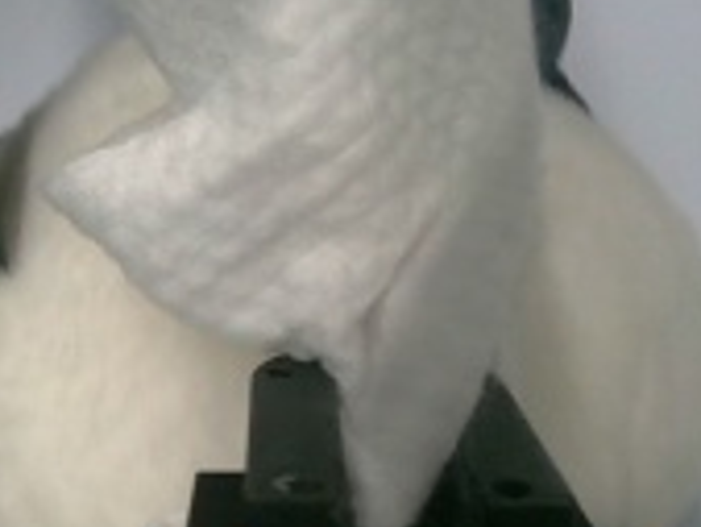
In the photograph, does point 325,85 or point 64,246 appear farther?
point 64,246

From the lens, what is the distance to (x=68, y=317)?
127 mm

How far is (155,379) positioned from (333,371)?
0.02 meters

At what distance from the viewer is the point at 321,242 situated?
8.7 centimetres

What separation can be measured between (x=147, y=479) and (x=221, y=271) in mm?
29

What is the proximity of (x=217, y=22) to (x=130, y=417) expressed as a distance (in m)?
0.05

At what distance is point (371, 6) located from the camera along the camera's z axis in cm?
8.0

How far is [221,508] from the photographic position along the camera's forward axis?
0.08m

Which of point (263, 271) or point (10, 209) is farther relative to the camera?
point (10, 209)

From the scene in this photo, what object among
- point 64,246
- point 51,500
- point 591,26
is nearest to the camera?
point 51,500

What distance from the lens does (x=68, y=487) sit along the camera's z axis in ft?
0.34

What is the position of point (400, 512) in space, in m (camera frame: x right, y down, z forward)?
(0.005, 0.025, 0.088)

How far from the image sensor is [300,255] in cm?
8.8

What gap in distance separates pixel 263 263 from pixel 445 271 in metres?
0.02

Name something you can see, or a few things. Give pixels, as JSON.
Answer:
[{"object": "crumpled white tissue", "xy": [333, 172]}]

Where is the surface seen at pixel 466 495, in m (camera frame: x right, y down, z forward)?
(0.010, 0.020, 0.076)

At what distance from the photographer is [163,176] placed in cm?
8.6

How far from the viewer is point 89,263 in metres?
0.13
